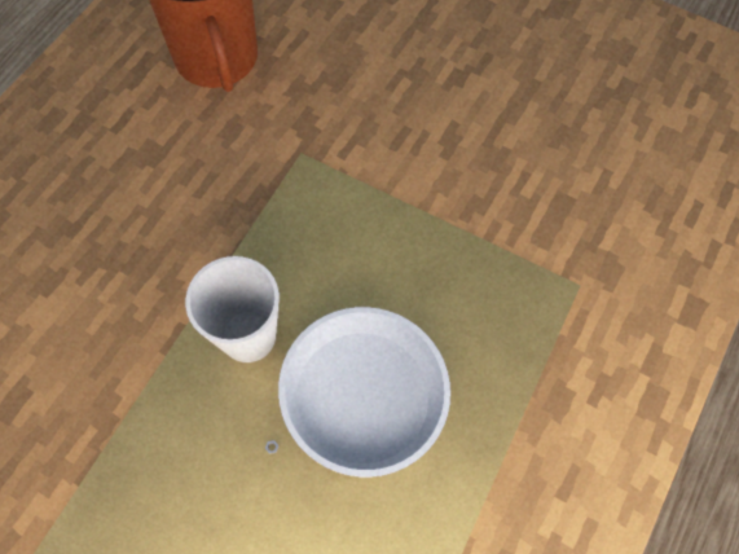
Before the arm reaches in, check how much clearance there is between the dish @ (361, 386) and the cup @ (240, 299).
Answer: about 0.7 inches
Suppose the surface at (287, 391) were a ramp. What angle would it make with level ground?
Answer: about 75°
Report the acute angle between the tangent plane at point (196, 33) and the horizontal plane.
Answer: about 88°
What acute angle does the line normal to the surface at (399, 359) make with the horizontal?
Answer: about 90°
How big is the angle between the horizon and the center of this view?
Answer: about 67°
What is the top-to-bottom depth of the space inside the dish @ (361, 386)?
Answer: about 1.2 inches
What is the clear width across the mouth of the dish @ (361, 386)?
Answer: about 4.9 inches
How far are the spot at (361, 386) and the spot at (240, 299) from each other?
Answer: about 4.9 inches
